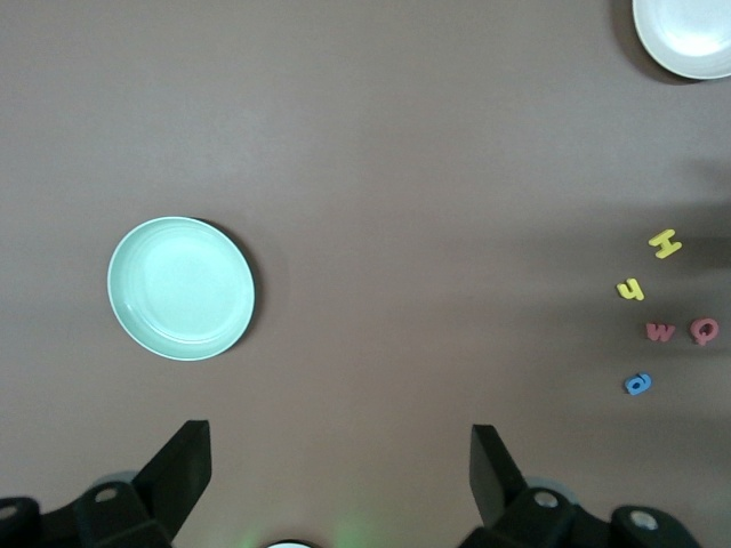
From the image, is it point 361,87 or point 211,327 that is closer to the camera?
point 361,87

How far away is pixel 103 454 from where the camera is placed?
675 millimetres

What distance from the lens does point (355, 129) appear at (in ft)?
1.866

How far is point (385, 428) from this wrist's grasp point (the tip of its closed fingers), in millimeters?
519

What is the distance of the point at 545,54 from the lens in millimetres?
546

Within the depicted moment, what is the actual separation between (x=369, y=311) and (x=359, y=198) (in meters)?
0.156

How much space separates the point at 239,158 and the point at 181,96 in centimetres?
10.5

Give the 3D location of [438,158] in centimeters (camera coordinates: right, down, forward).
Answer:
(8.9, -15.7, 57.4)

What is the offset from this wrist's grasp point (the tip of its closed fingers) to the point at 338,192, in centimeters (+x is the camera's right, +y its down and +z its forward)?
(-3.0, -17.6, 42.1)

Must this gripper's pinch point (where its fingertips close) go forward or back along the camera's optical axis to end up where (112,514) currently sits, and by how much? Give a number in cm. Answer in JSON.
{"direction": "back", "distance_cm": 6.7}

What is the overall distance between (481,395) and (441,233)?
24.5 cm

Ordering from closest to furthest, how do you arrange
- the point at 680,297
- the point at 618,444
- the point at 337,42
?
the point at 337,42 < the point at 680,297 < the point at 618,444

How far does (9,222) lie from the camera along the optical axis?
603 mm

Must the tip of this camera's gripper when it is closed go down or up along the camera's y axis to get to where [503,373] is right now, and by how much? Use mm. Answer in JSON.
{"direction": "down", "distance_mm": 74}

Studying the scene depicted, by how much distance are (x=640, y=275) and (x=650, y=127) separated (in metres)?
0.194

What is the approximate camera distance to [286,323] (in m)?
0.625

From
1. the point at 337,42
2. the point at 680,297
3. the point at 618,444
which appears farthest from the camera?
the point at 618,444

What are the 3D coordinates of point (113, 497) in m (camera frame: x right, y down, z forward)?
(-0.060, 0.051, 0.103)

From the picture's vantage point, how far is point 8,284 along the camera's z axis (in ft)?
2.039

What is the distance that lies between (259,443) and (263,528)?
5.92 inches

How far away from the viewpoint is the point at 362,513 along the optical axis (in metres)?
0.687

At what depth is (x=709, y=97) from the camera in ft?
1.813

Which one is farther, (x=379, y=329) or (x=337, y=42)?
(x=379, y=329)

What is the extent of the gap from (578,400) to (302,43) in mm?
616

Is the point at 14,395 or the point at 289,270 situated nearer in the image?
the point at 289,270

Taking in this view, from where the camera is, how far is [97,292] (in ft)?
2.038

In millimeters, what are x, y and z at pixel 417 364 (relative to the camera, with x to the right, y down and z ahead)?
(69, 123, 634)
